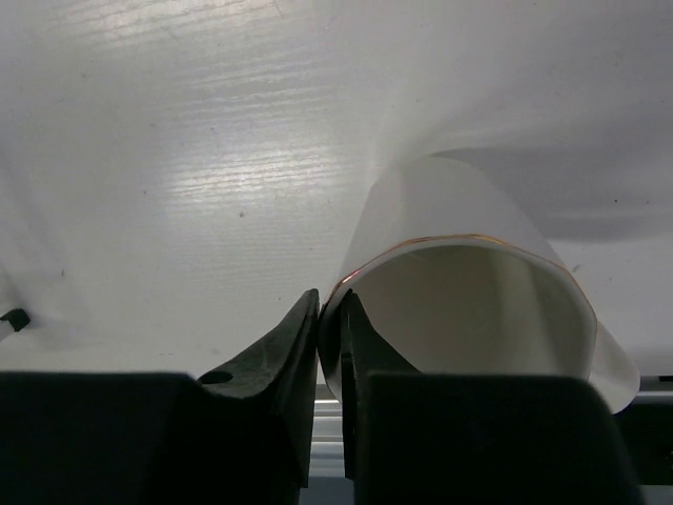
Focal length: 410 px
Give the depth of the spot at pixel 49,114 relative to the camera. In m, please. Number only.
0.229
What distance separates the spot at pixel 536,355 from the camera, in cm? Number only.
15.2
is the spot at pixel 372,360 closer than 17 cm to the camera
Yes.
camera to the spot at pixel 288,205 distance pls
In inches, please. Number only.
9.2
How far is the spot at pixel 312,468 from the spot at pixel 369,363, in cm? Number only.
30.8
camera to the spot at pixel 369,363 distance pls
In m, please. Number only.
0.083
